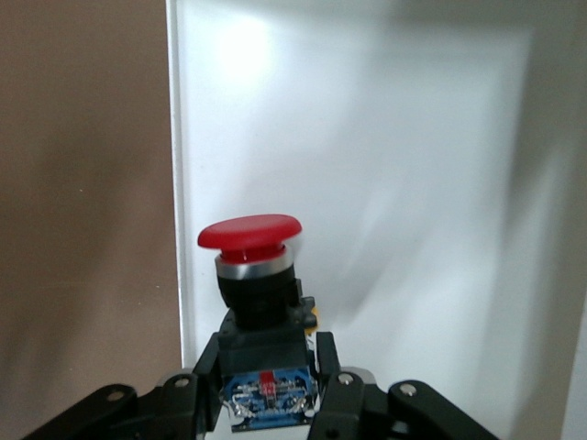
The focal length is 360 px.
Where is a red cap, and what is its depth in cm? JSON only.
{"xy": [251, 238], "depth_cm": 14.0}
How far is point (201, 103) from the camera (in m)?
0.23
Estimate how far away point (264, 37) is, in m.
0.22
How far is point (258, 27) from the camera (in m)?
0.22
